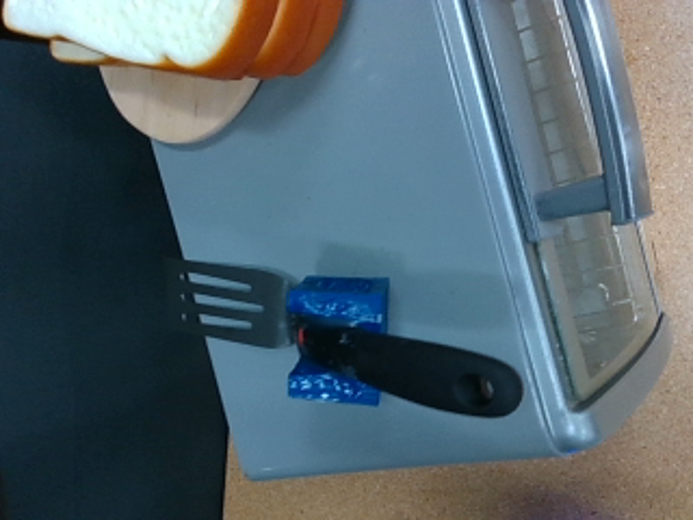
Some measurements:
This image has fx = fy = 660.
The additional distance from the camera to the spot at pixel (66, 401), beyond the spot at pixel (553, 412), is 21.4 cm.
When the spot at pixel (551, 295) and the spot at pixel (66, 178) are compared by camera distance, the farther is the spot at pixel (66, 178).
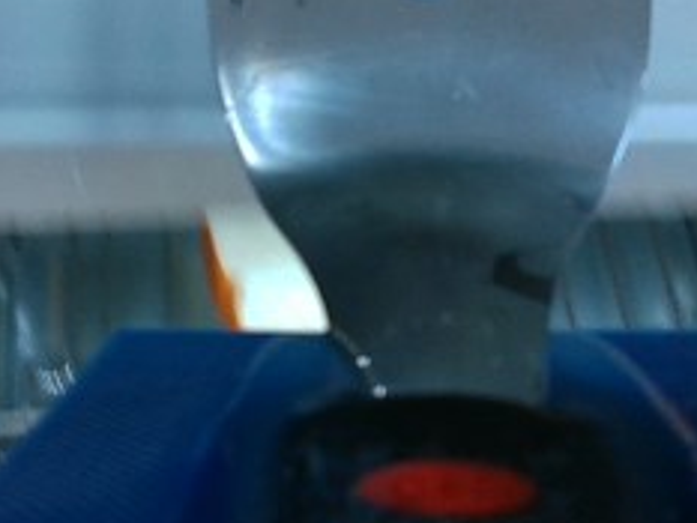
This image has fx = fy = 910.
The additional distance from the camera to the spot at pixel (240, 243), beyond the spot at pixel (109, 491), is 18.7 cm.
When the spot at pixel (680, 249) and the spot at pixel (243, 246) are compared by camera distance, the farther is the spot at pixel (680, 249).
